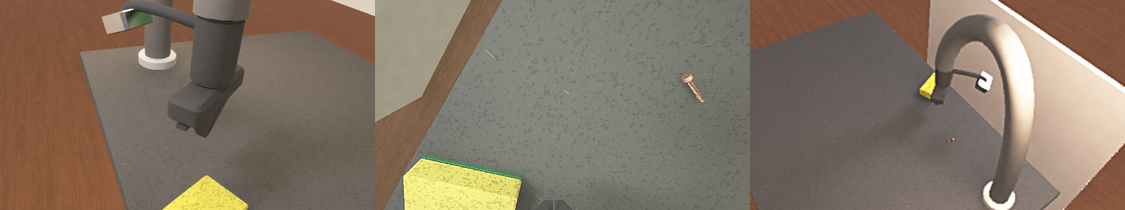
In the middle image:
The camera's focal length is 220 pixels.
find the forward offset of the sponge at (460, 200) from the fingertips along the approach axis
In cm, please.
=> 3.4 cm
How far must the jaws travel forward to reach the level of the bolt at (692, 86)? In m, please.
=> 0.055 m
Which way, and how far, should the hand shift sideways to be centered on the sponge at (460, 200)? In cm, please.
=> left by 8.3 cm
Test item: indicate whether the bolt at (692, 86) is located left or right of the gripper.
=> right
